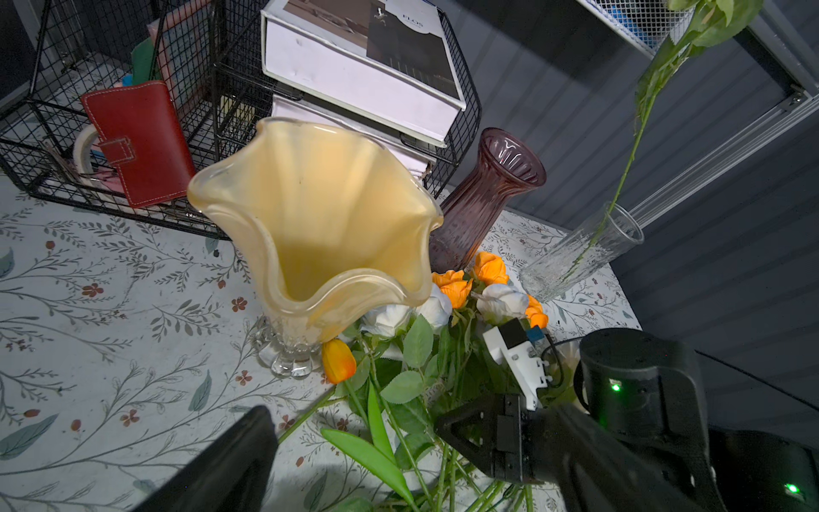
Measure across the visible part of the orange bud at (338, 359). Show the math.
Physical size: about 3.2 cm
Opposite edges: (324, 367), (351, 353)
Size in pixels = sqrt((351 - 324)^2 + (367 - 353)^2) = 30 px
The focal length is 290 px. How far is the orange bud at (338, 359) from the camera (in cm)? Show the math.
Depth = focal length * physical size / size in pixels = 290 * 3.2 / 30 = 30.9 cm
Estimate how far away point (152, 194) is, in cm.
29.7
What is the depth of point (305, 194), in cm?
22.8
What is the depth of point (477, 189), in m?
0.371
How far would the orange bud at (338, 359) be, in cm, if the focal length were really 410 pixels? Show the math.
Depth = focal length * physical size / size in pixels = 410 * 3.2 / 30 = 43.7 cm
